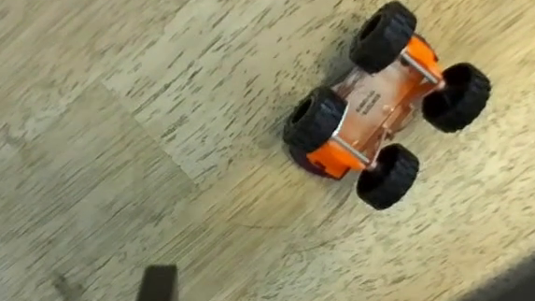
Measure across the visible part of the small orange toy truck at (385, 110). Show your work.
True span ≈ 6.8 cm
Edges: (329, 177), (435, 53)
Span in pixels = √((435 - 329)² + (177 - 53)²) = 163 px
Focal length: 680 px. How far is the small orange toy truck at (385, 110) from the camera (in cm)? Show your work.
Depth = focal length × true span / span in pixels = 680 × 6.8 / 163 = 28.4 cm
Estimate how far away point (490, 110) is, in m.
0.310
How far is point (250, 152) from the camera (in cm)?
31.1
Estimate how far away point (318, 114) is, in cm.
28.3
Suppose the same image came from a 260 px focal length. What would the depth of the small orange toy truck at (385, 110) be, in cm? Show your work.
Depth = focal length × true span / span in pixels = 260 × 6.8 / 163 = 10.8 cm
